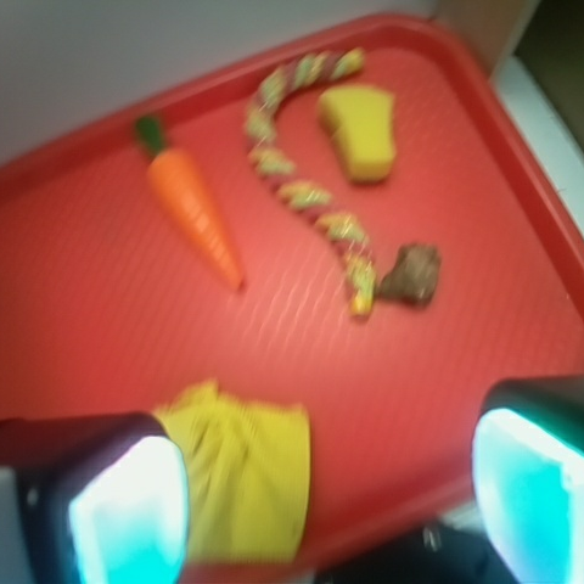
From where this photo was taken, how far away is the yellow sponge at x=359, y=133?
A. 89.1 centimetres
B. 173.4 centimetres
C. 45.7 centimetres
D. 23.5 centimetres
D
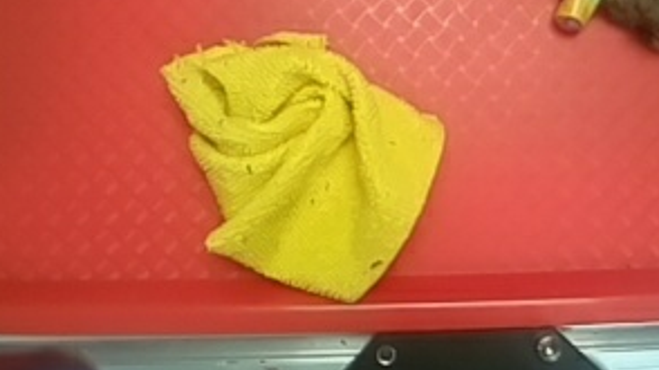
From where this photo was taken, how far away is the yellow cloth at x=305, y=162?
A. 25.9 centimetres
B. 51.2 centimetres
A
